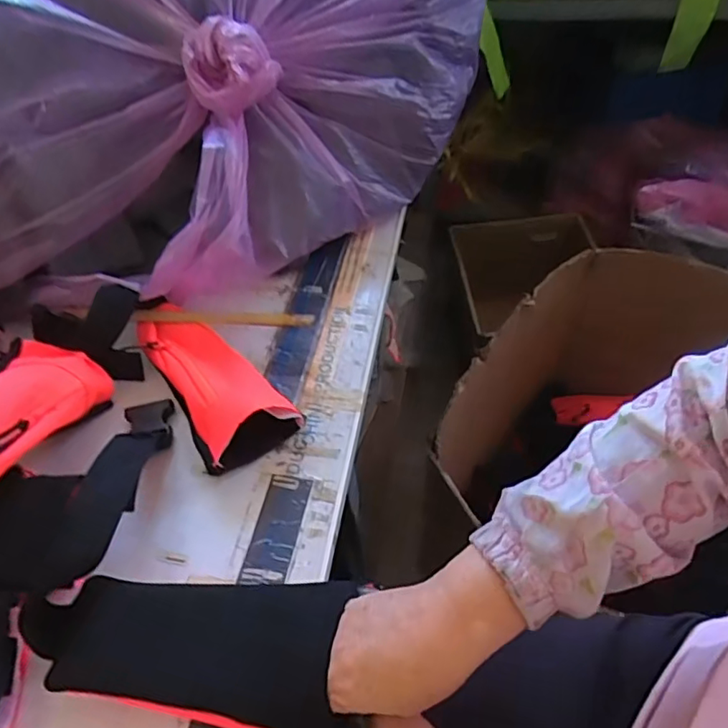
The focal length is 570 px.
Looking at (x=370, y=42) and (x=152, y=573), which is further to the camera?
(x=370, y=42)

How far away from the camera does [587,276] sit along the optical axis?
1.04 metres

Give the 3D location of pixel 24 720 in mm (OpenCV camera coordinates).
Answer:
(-242, 255, 405)

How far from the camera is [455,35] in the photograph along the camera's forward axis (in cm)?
73.6

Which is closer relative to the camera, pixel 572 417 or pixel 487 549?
pixel 487 549

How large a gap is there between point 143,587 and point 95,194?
1.347 feet

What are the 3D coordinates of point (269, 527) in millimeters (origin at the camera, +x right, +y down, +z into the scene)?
(-82, 142, 494)

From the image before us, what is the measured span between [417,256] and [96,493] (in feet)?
3.68

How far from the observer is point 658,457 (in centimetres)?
32.5

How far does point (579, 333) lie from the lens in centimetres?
114.2

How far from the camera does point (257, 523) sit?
497mm

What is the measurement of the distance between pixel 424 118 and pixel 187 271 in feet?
1.12

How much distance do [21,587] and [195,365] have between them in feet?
0.75

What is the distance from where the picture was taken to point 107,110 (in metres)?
0.59

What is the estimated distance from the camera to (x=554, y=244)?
4.617 ft

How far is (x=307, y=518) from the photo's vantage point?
0.50 metres

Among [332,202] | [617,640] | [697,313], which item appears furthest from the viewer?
[697,313]

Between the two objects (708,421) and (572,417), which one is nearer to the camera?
(708,421)

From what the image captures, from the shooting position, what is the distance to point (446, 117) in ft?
2.33

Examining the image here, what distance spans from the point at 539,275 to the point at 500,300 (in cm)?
12.8

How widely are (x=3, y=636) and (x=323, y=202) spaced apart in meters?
0.49

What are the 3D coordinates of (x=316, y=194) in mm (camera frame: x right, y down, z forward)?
(-52, -184, 622)

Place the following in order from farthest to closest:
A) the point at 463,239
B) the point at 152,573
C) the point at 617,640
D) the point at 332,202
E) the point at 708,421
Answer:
the point at 463,239 > the point at 332,202 > the point at 152,573 > the point at 617,640 > the point at 708,421
